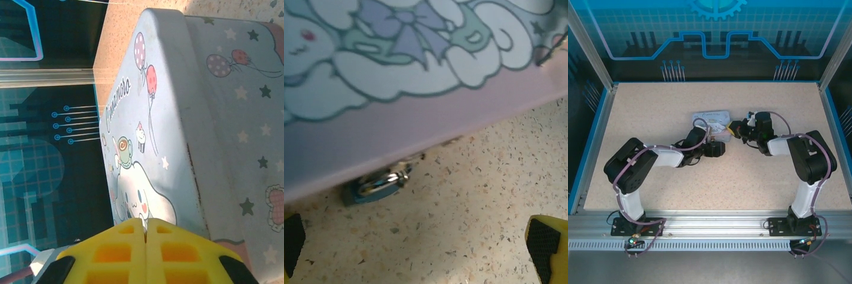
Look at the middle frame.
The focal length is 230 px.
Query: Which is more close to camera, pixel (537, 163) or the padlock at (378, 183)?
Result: The padlock at (378, 183)
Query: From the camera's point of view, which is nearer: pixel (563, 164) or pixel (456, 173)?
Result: Pixel (456, 173)
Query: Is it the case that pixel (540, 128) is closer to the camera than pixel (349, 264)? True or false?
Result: False
